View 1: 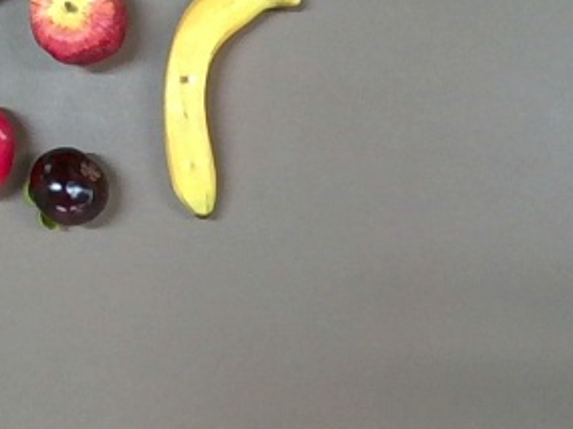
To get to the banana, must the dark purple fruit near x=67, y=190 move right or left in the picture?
right
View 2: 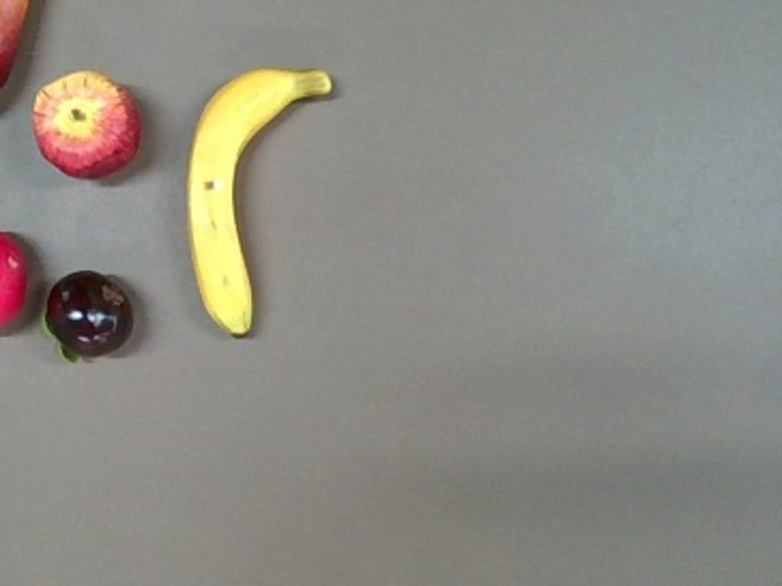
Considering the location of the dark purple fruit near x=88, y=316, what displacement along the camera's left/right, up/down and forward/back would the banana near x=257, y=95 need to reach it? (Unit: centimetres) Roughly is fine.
11 centimeters left / 15 centimeters down / 0 centimeters forward
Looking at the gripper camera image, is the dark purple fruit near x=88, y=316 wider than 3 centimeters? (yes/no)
yes
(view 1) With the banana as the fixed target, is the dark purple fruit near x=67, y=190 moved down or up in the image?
up
